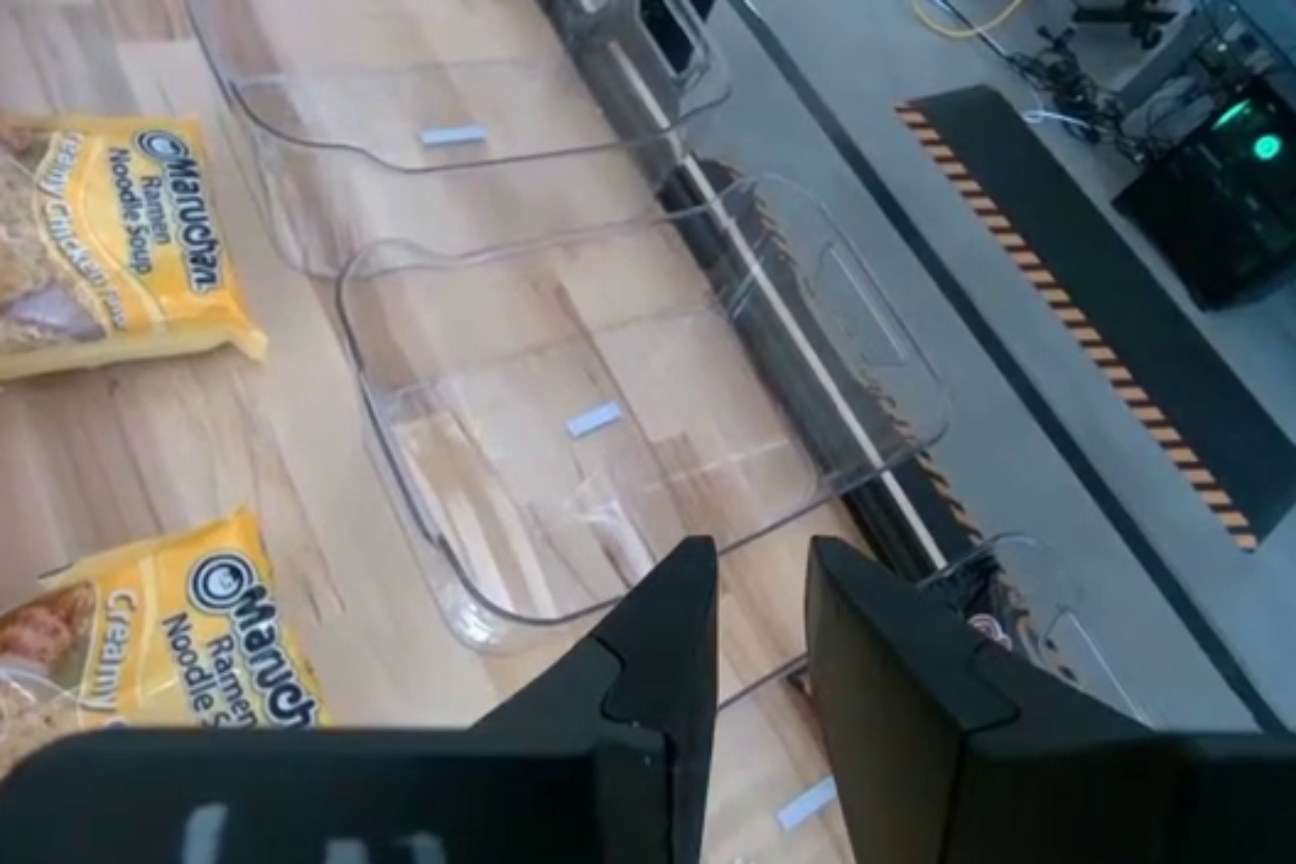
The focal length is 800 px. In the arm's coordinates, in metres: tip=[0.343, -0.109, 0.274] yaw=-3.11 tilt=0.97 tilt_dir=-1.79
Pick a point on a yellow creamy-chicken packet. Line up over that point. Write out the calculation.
Yellow creamy-chicken packet: at (82, 276)
Going straight down, the gripper lands at: (497, 813)
Gap right in the picture ≈ -0.213 m
Gap up in the picture ≈ 0.195 m
Picture right, in the arm's axes = (cos(yaw), sin(yaw)) = (cos(-3.11), sin(-3.11)) = (-1.000, -0.032)
Picture up, in the arm's axes = (-sin(yaw), cos(yaw)) = (0.032, -1.000)
Move = gap right × picture right + gap up × picture up = -0.213 × (-1.000, -0.032) + 0.195 × (0.032, -1.000) = (0.219, -0.188) m
New position = tip + move = (0.343, -0.109) + (0.219, -0.188) = (0.562, -0.297) m
Distance to move = √(0.219² + (-0.188)²) = 0.289 m
Already lined up (within 0.02 m)? 0.289 ≥ 0.02, so no
